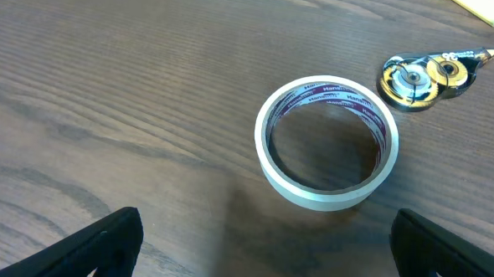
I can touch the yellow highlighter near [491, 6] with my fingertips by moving 195 millimetres right, 64 millimetres up and 182 millimetres forward.
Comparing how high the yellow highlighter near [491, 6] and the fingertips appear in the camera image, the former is higher.
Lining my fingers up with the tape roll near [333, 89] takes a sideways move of 51 millimetres right.
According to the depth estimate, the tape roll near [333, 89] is 196 millimetres from the camera.
